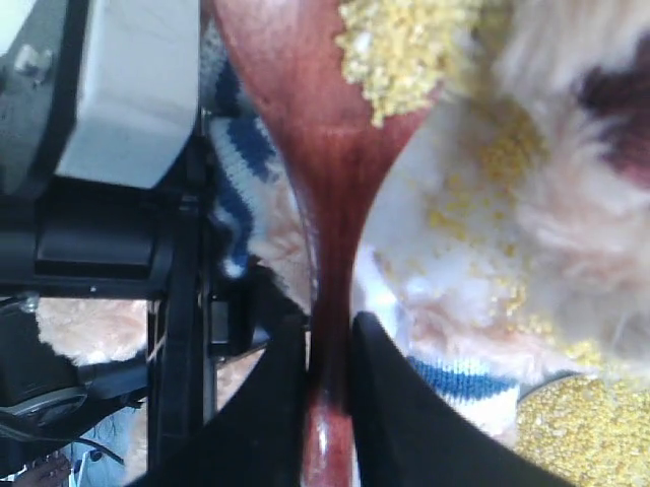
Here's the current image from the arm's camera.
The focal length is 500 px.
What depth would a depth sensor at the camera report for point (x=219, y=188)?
5.8 inches
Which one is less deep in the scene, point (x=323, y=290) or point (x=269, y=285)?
point (x=323, y=290)
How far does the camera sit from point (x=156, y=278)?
5.9 inches
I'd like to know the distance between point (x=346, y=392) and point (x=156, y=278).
3.2 inches
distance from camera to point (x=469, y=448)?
2.7 inches
